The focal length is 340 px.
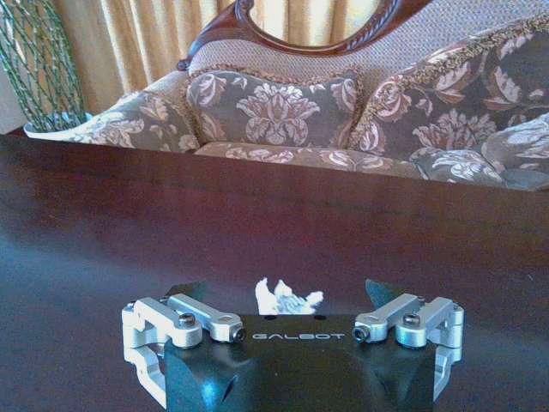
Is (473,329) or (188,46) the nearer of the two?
(473,329)

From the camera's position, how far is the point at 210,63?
1456 mm

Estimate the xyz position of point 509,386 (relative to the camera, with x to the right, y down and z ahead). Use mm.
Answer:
(146, 109, 204)

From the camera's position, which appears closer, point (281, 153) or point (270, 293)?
point (270, 293)

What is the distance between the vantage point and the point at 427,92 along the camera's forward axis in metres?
1.15

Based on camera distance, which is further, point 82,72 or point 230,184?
point 82,72

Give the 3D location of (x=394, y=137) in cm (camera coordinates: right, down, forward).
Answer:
(44.4, -25.3, 120.4)

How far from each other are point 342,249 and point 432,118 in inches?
41.28

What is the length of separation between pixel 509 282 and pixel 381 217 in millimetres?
116

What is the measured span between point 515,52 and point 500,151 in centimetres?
34.3

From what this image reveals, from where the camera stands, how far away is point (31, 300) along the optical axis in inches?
10.46

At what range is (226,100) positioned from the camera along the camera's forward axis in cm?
131.5

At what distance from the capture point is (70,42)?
2.21 m

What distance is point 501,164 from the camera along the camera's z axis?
940 mm

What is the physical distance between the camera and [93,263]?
0.30 metres

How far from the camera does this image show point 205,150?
52.53 inches

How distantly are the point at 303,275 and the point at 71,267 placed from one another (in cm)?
20.3

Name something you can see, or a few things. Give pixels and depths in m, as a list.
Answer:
- white paper scrap [286,298]: 0.248 m
